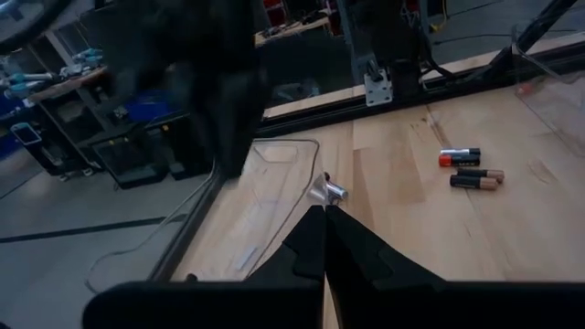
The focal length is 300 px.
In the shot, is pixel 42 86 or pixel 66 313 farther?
pixel 42 86

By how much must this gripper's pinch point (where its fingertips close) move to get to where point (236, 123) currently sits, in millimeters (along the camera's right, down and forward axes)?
(-53, -51, 108)

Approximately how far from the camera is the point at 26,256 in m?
2.325

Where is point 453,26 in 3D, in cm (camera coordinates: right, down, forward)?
(182.6, -160.9, 336.0)

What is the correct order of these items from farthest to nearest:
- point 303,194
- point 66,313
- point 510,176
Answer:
1. point 66,313
2. point 303,194
3. point 510,176

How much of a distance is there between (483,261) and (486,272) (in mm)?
12

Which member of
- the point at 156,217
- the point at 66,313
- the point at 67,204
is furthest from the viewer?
the point at 67,204

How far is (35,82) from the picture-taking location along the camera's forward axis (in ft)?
9.847

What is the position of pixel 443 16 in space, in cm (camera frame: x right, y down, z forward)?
(173.7, -175.1, 341.3)

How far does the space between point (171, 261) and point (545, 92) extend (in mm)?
623

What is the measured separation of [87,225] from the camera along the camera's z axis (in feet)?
7.902

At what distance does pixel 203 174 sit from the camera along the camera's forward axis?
253.4 centimetres

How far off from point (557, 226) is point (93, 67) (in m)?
3.964

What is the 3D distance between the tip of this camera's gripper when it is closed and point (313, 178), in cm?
38.0

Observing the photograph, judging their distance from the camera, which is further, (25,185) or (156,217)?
(25,185)

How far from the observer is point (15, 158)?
13.479 ft

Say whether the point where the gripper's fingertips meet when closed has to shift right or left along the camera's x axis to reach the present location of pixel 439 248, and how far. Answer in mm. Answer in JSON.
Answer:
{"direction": "right", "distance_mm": 143}

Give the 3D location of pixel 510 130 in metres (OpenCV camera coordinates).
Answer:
(0.316, -0.054, 0.429)

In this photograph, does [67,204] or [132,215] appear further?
[67,204]

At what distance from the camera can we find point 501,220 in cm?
31.4

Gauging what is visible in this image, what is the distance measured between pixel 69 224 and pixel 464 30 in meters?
4.417

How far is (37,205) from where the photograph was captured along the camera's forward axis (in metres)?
3.151

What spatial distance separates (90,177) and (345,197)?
3785mm

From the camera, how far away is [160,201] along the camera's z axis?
7.693 ft

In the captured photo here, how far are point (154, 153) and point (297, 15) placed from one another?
1.830 metres

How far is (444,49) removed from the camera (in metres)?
3.063

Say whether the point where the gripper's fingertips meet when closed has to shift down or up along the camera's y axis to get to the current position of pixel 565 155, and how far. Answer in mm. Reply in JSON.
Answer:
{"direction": "up", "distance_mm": 33}
